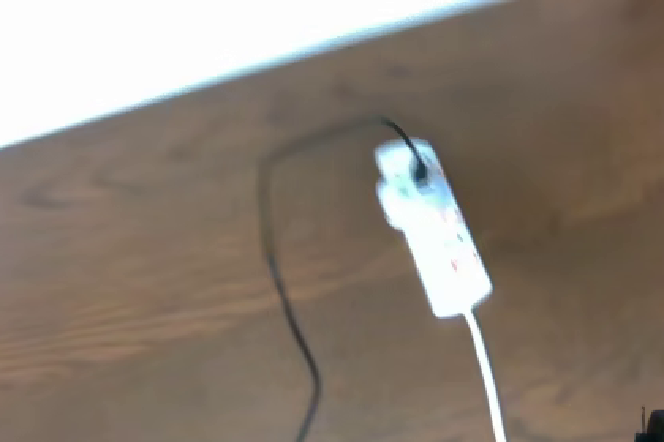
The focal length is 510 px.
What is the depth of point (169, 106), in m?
0.690
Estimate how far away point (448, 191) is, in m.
0.582
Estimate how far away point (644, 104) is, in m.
0.608
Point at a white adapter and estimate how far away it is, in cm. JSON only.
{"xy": [419, 202], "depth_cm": 53.2}
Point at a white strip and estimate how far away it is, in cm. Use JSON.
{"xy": [468, 314], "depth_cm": 53.6}
